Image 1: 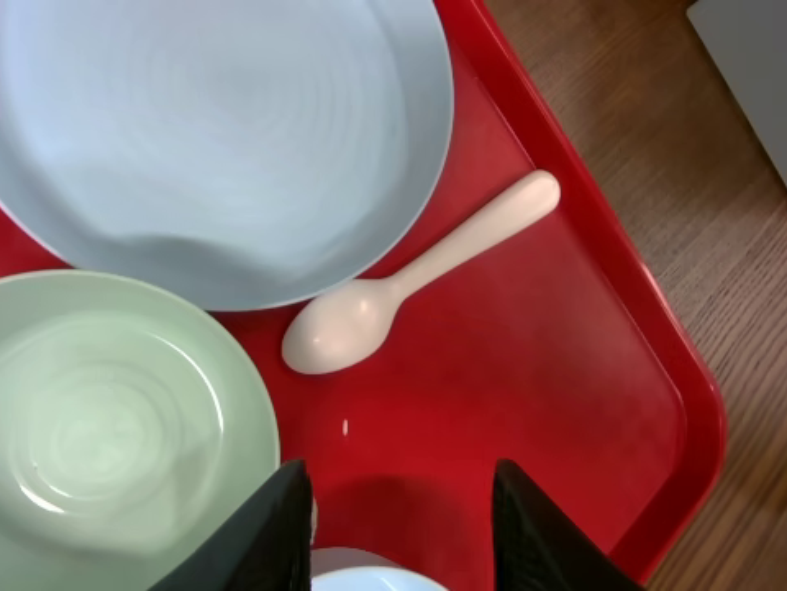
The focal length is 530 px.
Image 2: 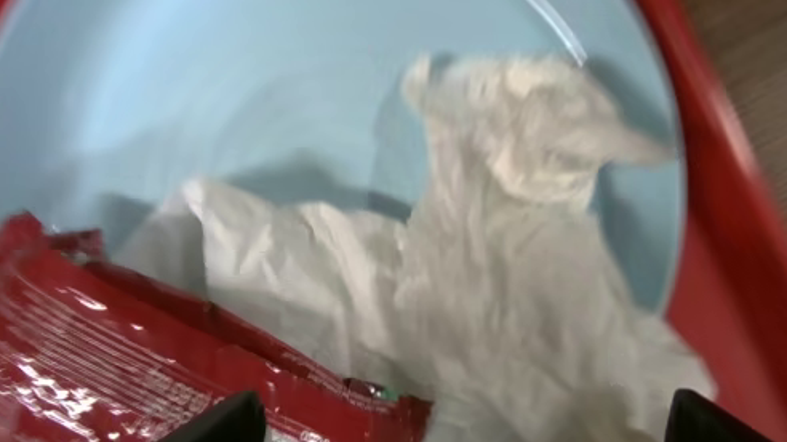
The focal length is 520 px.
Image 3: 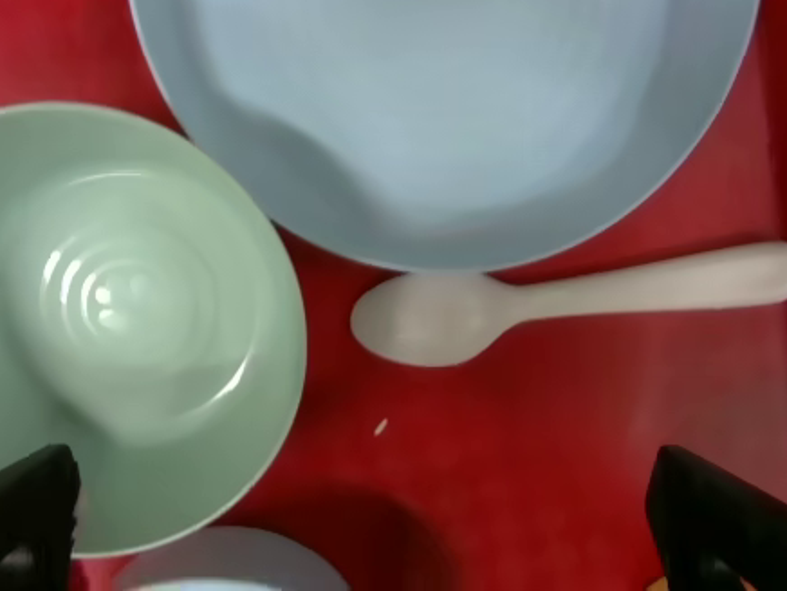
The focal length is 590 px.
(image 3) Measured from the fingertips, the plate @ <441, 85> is 135 millimeters away.
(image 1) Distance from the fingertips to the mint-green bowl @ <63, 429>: 159 millimeters.
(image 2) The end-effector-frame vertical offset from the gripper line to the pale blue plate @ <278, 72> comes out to 48 millimeters up.
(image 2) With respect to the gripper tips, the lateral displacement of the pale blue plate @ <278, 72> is 54 millimeters left.
